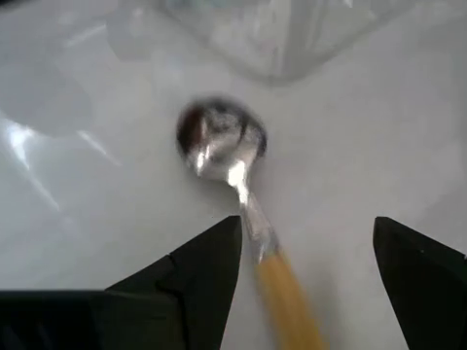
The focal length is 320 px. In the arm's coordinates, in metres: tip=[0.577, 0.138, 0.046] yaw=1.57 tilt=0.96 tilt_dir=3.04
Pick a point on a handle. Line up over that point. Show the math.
Handle: pixel (282, 293)
Where the gripper would land: (290, 263)
Error right in the image ≈ -0.004 m
Error up in the image ≈ -0.013 m
Image right, in the arm's axes = (cos(yaw), sin(yaw)) = (cos(1.57), sin(1.57)) = (0.001, 1.000)
Image up, in the arm's axes = (-sin(yaw), cos(yaw)) = (-1.000, 0.001)
Move = error right × image right + error up × image up = -0.004 × (0.001, 1.000) + (-0.013) × (-1.000, 0.001) = (0.013, -0.004) m
Goal = tip + move = (0.577, 0.138) + (0.013, -0.004) = (0.590, 0.134) m
Distance to move = √(0.013² + (-0.004)²) = 0.014 m
Lined up already (within 0.02 m)? 0.014 < 0.02, so yes
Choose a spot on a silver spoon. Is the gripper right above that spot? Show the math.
Silver spoon: pixel (220, 131)
Where the gripper would land: (290, 263)
Error right in the image ≈ -0.037 m
Error up in the image ≈ 0.062 m
Image right, in the arm's axes = (cos(yaw), sin(yaw)) = (cos(1.57), sin(1.57)) = (0.001, 1.000)
Image up, in the arm's axes = (-sin(yaw), cos(yaw)) = (-1.000, 0.001)
Move = error right × image right + error up × image up = -0.037 × (0.001, 1.000) + 0.062 × (-1.000, 0.001) = (-0.062, -0.037) m
Goal = tip + move = (0.577, 0.138) + (-0.062, -0.037) = (0.515, 0.101) m
Distance to move = √((-0.062)² + (-0.037)²) = 0.072 m
Lined up (within 0.02 m)? 0.072 ≥ 0.02, so no
